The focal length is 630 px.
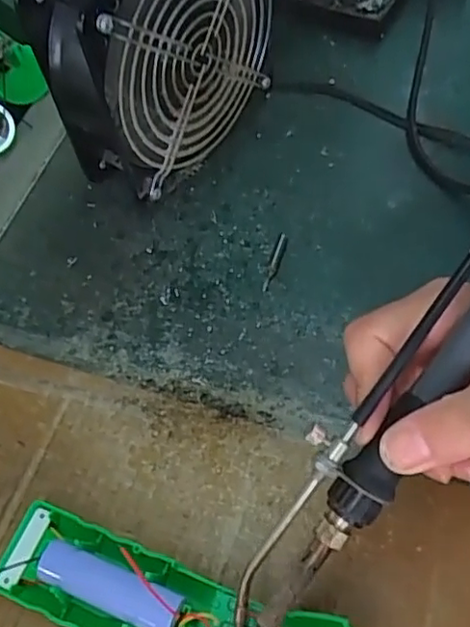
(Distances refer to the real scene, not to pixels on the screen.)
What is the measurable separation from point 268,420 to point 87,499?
98 millimetres

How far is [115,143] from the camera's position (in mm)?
355

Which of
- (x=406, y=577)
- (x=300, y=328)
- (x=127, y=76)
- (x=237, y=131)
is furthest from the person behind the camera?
(x=237, y=131)

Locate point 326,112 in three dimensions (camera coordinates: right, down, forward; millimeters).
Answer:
(61, -136, 425)

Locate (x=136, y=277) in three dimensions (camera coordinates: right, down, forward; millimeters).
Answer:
(-59, -21, 375)

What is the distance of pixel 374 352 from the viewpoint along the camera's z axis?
0.24 m

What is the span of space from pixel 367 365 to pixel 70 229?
22.6cm

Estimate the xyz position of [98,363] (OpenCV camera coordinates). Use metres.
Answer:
(-0.076, 0.028, 0.348)

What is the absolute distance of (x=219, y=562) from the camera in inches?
11.43

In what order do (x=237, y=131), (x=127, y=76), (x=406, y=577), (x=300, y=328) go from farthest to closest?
(x=237, y=131)
(x=300, y=328)
(x=127, y=76)
(x=406, y=577)

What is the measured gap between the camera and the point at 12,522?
302 millimetres

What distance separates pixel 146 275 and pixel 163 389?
0.07m

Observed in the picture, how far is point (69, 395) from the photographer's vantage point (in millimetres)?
334

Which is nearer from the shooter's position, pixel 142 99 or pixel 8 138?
pixel 142 99

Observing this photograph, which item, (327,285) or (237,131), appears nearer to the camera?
(327,285)

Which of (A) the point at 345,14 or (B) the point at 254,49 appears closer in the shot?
(B) the point at 254,49

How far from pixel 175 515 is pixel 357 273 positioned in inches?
6.72

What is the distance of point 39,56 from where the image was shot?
32.1 centimetres

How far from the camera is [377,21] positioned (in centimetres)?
43.8

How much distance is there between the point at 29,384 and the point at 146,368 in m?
0.06

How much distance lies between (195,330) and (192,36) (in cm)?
16.1

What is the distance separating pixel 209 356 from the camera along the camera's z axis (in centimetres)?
34.9

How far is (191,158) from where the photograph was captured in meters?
0.40
